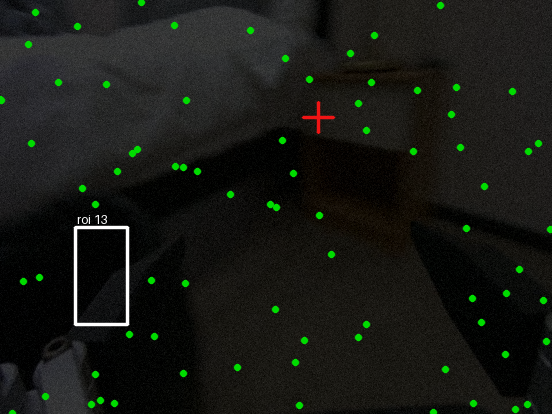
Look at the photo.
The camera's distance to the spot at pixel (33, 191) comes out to 523 mm.
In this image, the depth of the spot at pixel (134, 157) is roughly 641 mm.
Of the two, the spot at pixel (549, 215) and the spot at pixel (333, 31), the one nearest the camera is the spot at pixel (549, 215).
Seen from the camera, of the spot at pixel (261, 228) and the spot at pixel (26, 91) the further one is the spot at pixel (261, 228).
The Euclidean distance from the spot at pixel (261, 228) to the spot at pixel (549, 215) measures 962 mm.
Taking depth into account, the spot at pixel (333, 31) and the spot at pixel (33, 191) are 1162 mm apart.
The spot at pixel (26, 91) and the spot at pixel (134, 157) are 199 mm apart.
